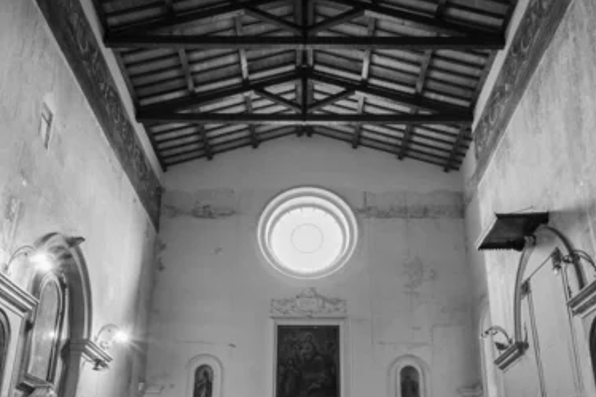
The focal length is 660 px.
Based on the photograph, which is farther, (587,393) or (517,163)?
(517,163)

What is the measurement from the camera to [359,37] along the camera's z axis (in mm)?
12217

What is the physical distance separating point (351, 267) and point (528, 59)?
7.21 meters

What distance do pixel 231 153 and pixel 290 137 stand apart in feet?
5.22

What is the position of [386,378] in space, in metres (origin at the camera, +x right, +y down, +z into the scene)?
(2.01, 4.10, 14.79)

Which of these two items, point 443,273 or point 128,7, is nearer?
point 128,7

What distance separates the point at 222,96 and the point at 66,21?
4.65 metres

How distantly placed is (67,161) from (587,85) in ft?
24.5

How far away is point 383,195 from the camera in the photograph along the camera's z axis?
16.7 metres

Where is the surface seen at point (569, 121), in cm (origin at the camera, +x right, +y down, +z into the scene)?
(347, -97, 847)

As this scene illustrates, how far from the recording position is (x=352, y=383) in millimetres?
14746

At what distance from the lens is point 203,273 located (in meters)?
16.0

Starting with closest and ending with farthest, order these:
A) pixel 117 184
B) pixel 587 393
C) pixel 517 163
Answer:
pixel 587 393, pixel 517 163, pixel 117 184

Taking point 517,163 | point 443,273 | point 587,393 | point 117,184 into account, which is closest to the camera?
point 587,393

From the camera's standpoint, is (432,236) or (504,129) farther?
(432,236)

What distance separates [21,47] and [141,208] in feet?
21.1

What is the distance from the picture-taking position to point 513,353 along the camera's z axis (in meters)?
10.6

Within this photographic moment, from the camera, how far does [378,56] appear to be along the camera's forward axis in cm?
1385

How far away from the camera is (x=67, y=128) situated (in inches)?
408

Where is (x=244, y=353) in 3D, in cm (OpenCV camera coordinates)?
(-124, 359, 1516)

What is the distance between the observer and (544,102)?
9.53 metres

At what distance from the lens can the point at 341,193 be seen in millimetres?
16783

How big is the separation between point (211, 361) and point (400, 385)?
4380mm
